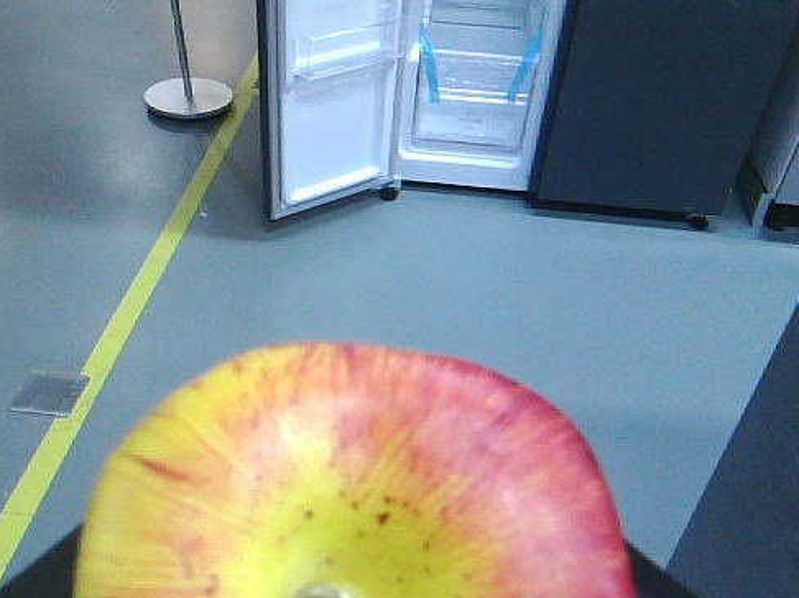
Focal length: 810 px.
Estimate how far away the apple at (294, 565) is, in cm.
8.7
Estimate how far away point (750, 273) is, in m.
2.006
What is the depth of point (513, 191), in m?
2.287
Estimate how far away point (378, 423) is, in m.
0.092
